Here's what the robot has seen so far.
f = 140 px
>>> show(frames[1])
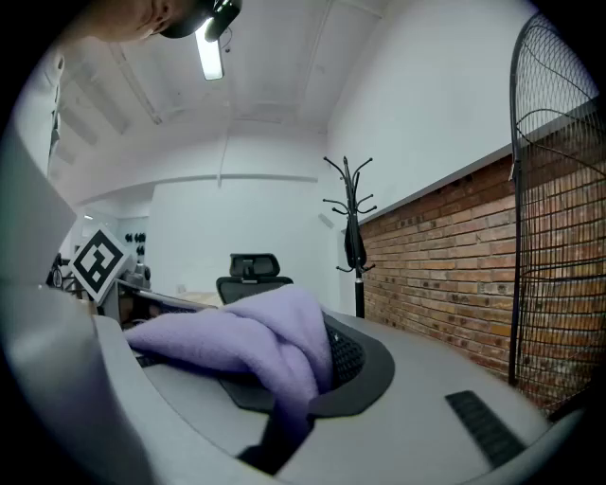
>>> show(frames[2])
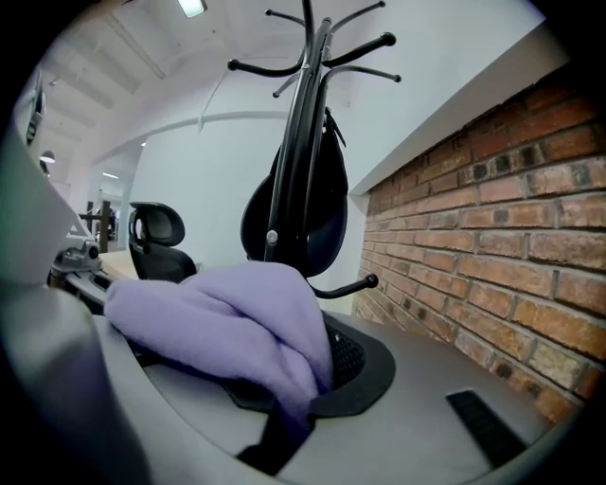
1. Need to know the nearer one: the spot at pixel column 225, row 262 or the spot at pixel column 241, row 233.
The spot at pixel column 241, row 233.
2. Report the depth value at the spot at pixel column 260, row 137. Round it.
Approximately 105 centimeters.
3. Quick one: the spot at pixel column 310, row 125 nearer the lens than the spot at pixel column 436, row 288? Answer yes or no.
Yes.
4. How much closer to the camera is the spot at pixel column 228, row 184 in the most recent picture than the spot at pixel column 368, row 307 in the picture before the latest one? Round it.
20 centimeters.
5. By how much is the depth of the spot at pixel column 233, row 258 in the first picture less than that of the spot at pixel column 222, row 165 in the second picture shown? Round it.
19 centimeters.
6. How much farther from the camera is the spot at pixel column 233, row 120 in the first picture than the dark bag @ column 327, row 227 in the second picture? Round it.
153 centimeters.
